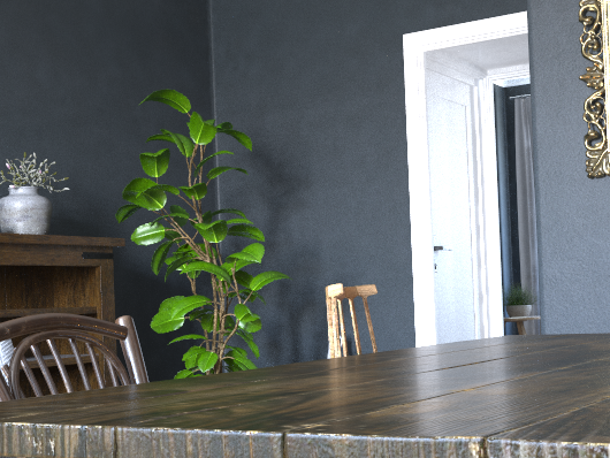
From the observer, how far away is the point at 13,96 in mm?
5130

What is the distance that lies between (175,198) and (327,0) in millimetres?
1453

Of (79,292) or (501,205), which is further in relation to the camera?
(501,205)

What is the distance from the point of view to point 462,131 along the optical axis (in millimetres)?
6215

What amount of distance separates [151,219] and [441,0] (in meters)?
2.03

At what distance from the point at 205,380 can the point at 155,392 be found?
169 millimetres

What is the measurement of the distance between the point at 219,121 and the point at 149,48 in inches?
26.5

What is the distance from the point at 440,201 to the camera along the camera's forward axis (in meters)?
5.90

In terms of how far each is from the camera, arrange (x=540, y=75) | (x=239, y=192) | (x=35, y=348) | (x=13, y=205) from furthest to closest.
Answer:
(x=239, y=192), (x=13, y=205), (x=540, y=75), (x=35, y=348)

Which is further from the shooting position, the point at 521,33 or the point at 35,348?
the point at 521,33

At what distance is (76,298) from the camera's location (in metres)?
5.09

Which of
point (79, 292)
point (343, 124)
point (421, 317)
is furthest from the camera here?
point (343, 124)

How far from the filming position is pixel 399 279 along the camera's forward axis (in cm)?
567

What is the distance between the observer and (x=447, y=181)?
19.7 ft

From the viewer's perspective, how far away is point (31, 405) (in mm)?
1057

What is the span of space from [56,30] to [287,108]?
141 cm

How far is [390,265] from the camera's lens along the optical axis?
571 centimetres

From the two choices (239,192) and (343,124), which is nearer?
(343,124)

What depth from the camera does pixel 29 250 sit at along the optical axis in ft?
15.0

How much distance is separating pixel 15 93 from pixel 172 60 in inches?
48.6

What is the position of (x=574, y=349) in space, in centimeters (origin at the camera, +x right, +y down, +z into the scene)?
(44, 20, 163)

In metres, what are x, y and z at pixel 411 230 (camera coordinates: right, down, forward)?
(0.59, 0.01, 5.60)

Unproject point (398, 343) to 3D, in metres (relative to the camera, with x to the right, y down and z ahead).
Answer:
(0.52, 0.64, 5.66)
